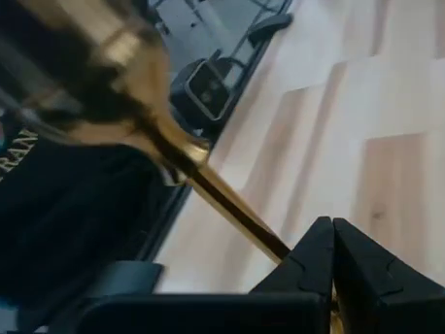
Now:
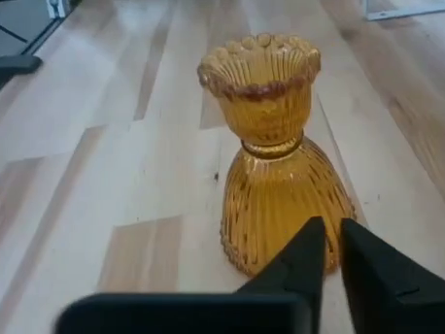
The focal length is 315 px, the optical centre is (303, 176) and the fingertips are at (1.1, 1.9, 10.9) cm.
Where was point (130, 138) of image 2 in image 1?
[370, 70]
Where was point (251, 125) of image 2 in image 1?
out of view
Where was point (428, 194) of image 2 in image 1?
out of view
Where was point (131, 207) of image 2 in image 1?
[379, 125]
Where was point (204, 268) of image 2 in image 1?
out of view
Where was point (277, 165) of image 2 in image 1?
out of view
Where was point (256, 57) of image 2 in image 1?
out of view
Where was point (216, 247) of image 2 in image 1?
out of view
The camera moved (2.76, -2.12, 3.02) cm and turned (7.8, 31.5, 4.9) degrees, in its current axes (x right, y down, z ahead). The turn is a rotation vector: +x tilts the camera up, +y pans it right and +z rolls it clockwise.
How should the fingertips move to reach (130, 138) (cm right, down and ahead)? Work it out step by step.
In image 1: (370, 70)
Lens distortion: small
Without the rotation = (370, 70) rotated by (-7.8, -31.5, -4.9) degrees = (184, 116)
Disparity in x = 184 - 130 = 54 px
Pixels from centre = 184 - 303 = -119 px
Depth = (focal length * move right - pixels from centre * move ahead) / disparity = (315 * 2.76 - (-119) * 3.02) / 54 = (869.4 - (-359.38)) / 54 = 1228.78 / 54 = 22.8 cm
Right of the camera = (x - centre x) * depth / focal length = (130 - 303) * 22.8 / 315 = -12.5 cm
Down from the camera = (y - centre y) * depth / focal length = (138 - 176) * 22.8 / 315 = -2.8 cm
From the fingertips = (right, down, depth) - fingertips = (-12.5, -2.8, 22.8) - (1.1, 1.9, 10.9) = (-13.6, -4.7, 11.9) cm
Between the fingers? no
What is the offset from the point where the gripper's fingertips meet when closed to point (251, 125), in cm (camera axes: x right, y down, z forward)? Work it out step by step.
In image 1: out of view, so can't triangulate
Depth ≈ 10.4 cm
Right of the camera = (x - centre x) * depth / focal length = (251 - 303) * 10.4 / 315 = -1.7 cm
Down from the camera = (y - centre y) * depth / focal length = (125 - 176) * 10.4 / 315 = -1.7 cm
From the fingertips = (right, down, depth) - fingertips = (-1.7, -1.7, 10.4) - (1.1, 1.9, 10.9) = (-2.8, -3.6, -0.5) cm
Between the fingers? no
